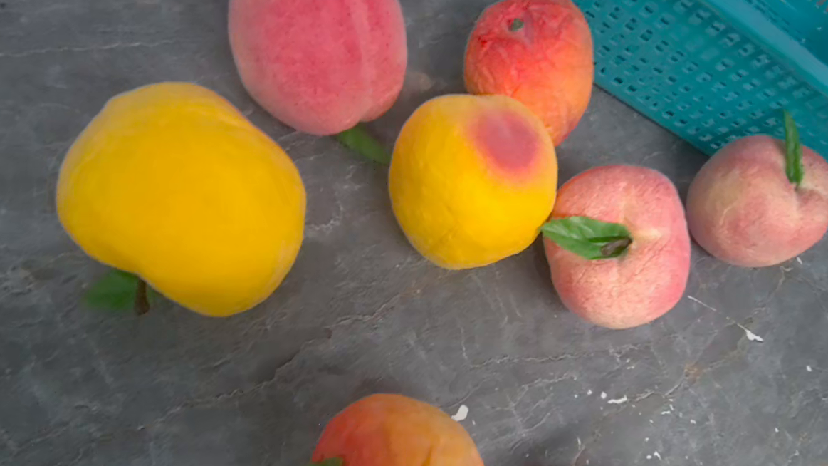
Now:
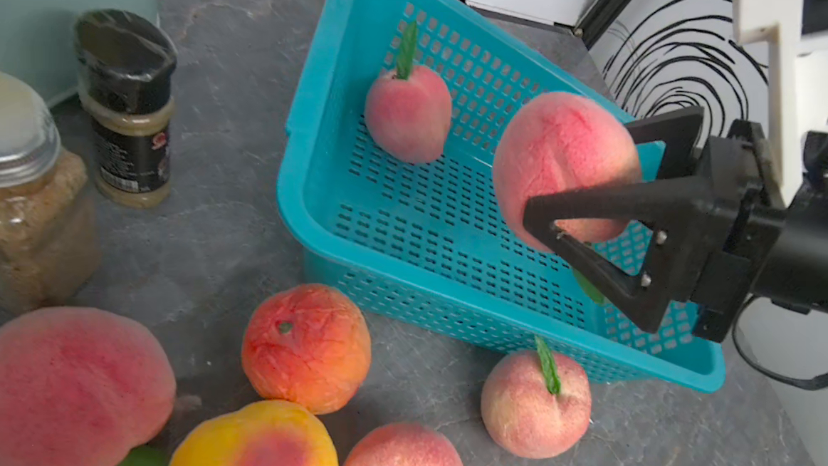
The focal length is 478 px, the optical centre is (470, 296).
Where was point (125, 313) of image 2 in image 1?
hidden
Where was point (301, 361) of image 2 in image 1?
[533, 59]
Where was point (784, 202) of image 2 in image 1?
out of view
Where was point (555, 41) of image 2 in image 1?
out of view
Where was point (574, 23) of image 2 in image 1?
out of view
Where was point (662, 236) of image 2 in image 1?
out of view
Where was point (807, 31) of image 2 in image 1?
out of view
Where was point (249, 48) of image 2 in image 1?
out of view
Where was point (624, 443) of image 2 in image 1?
out of view
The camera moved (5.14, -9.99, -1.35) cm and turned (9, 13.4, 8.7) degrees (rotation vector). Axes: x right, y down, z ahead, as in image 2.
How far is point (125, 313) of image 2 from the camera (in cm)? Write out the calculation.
Same point in image 1: hidden, so can't triangulate
Depth: about 27.5 cm
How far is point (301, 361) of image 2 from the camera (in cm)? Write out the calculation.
Same point in image 1: (533, 59)
Lens distortion: small, but non-square pixels can throw off triangulation
Depth: about 25.3 cm
